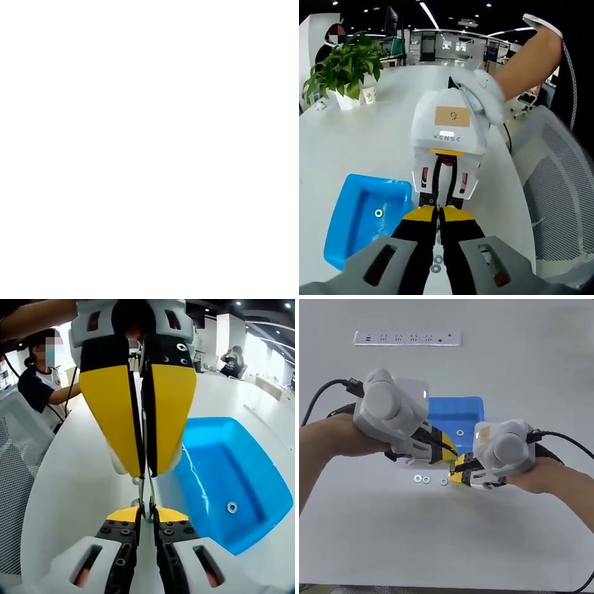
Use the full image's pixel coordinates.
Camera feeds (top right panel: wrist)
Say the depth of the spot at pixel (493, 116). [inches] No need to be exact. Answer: 4 inches
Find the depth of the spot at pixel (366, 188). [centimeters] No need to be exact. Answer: 20 centimeters
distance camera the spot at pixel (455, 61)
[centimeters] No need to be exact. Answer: 462 centimeters
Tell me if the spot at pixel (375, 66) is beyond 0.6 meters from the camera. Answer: no
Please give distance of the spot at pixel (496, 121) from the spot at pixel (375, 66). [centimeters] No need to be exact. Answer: 50 centimeters
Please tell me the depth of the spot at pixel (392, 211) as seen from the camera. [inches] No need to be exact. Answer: 8 inches
